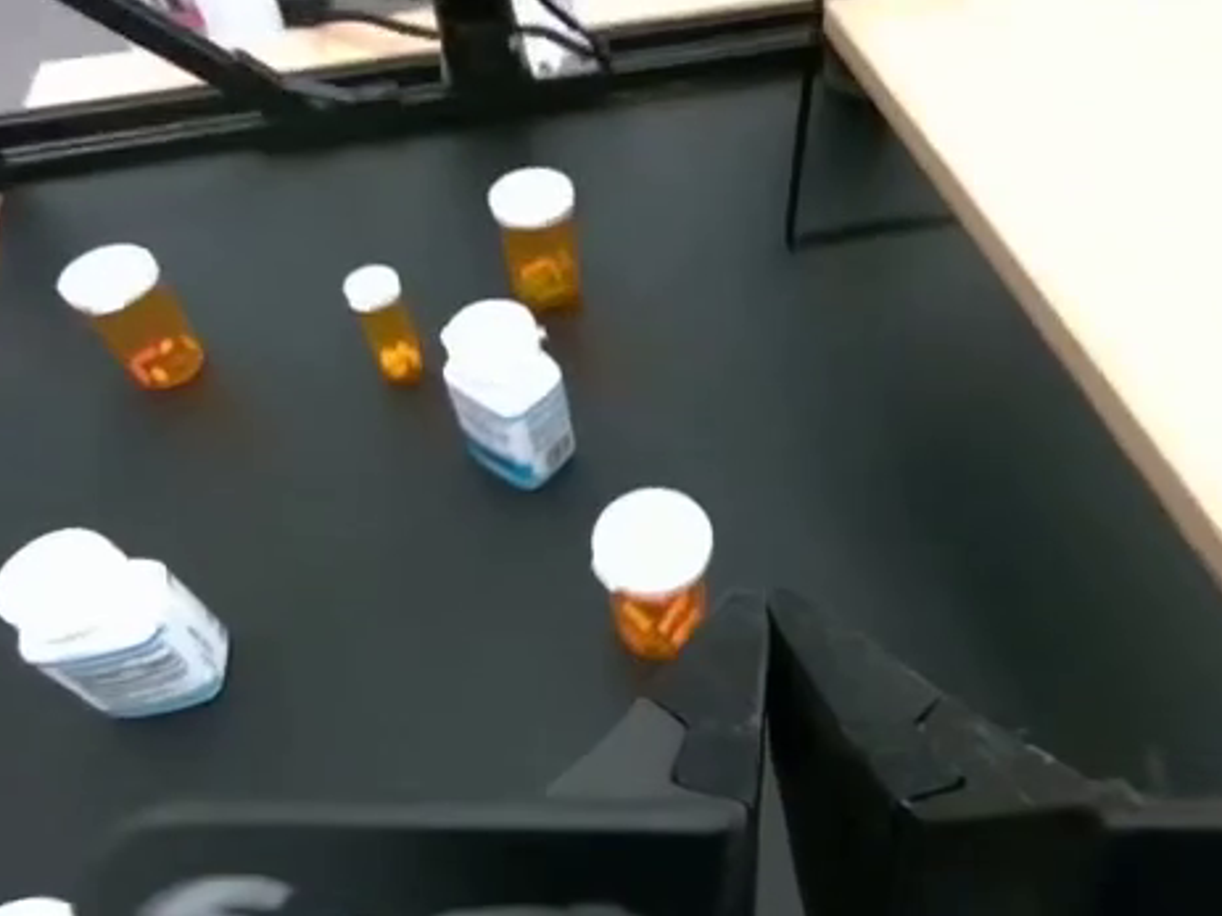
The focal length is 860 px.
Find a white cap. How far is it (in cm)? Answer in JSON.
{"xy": [653, 534], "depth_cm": 32.2}
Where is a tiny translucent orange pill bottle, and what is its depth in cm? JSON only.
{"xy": [370, 283], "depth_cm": 42.6}
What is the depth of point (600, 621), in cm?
37.5
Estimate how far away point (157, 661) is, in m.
0.33
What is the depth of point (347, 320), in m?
0.49
